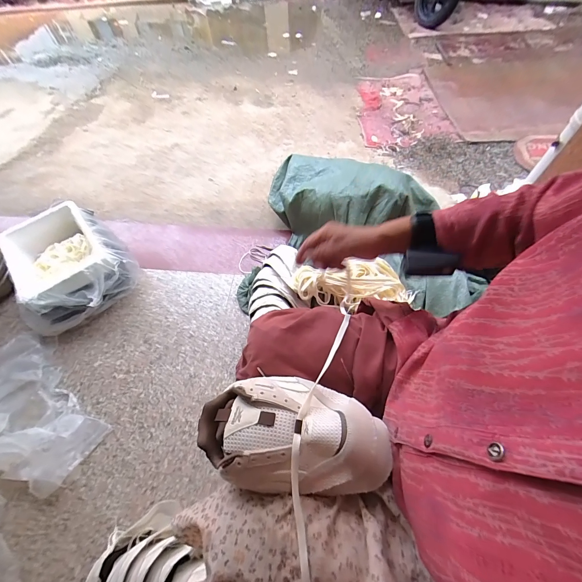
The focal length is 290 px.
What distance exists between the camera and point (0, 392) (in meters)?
0.80

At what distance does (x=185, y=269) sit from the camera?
3.457 feet

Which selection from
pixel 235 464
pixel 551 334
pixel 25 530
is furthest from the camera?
pixel 25 530

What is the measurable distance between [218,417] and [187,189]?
48.75 inches

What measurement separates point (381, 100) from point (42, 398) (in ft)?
7.84

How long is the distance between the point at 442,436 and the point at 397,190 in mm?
752

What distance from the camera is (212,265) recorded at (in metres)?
1.06

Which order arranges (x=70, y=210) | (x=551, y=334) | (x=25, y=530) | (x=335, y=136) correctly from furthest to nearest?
(x=335, y=136) → (x=70, y=210) → (x=25, y=530) → (x=551, y=334)

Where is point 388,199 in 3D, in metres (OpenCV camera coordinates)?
(0.284, -0.267, 0.844)

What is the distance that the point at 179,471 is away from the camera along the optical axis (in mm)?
720

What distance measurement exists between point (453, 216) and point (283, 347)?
0.964ft

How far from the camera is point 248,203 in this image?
127.9 centimetres

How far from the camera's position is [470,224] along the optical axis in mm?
374

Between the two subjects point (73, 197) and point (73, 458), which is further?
point (73, 197)

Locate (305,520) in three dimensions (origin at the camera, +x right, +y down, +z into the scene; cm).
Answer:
(1.6, 25.5, 32.1)

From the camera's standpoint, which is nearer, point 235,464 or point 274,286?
point 235,464

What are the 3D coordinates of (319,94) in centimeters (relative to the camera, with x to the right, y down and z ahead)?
(20.3, -140.4, 205.8)

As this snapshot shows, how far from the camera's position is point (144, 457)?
0.74 meters

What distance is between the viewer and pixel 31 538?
66.1 cm

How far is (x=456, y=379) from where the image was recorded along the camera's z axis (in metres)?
0.25

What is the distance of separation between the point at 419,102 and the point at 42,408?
260.3 cm

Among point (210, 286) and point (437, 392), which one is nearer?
point (437, 392)

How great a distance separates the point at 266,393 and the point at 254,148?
1.52 m
